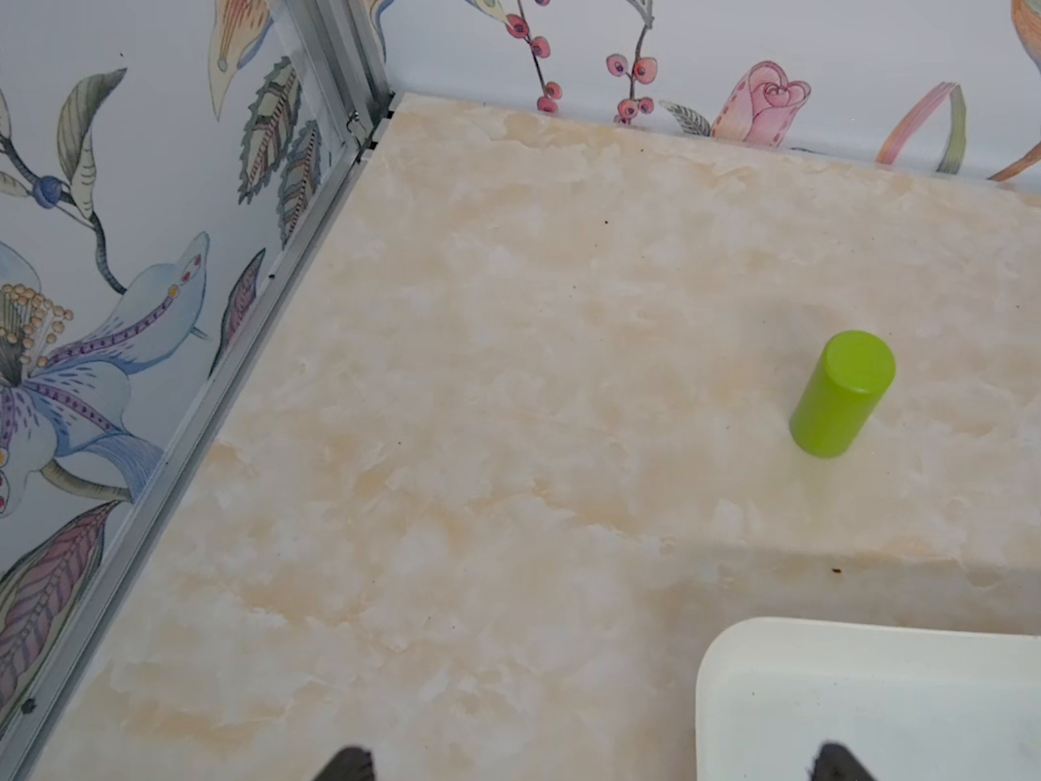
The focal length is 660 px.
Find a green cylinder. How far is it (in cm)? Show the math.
Position in the image: (840, 396)
Endpoints: (813, 456), (873, 334)
Size in the image = sqrt((873 - 813)**2 + (456 - 334)**2) = 136 px
Actual size ~ 6.1 cm
Depth = focal length * actual size / size in the image = 660 * 6.1 / 136 = 29.6 cm
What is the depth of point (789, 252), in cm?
37.2
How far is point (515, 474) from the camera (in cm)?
30.9
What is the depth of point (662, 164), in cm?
40.6
